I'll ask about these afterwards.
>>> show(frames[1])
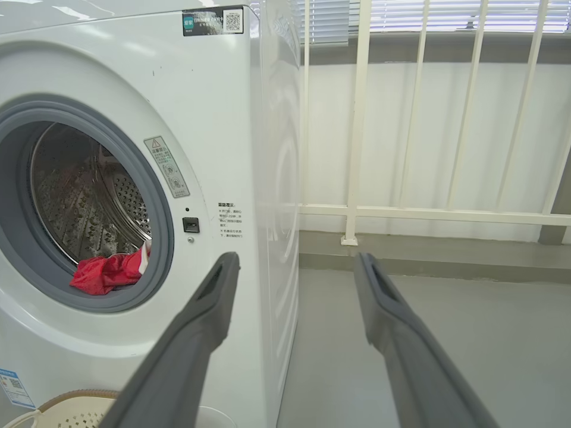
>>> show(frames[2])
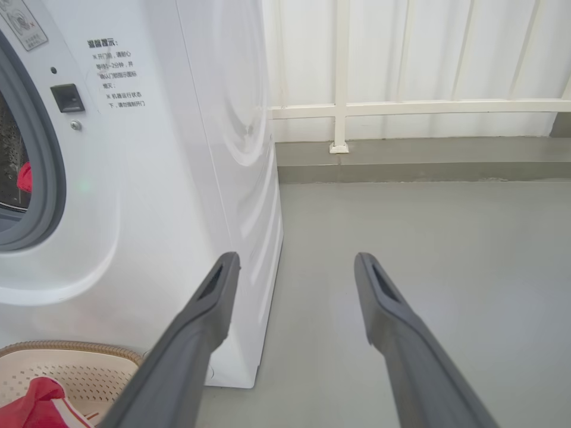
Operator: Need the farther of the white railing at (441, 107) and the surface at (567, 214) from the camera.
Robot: The white railing at (441, 107).
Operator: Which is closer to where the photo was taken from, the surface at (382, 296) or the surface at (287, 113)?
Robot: The surface at (382, 296).
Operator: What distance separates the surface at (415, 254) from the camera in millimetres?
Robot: 749 millimeters.
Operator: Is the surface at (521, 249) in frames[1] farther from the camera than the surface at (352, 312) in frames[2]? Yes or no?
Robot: Yes.
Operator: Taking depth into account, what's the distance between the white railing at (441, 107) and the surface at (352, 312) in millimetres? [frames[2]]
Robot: 878 millimeters.
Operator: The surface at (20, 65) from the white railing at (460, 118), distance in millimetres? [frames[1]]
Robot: 1376 millimeters.
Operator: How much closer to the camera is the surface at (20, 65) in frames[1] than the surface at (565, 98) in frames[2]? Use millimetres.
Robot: 634 millimeters.
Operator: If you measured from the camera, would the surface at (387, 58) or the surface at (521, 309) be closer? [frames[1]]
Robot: The surface at (521, 309).
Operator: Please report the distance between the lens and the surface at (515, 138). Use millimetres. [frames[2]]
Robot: 1187 millimeters.
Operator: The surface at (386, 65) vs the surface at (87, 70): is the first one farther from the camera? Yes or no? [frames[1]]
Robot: Yes.
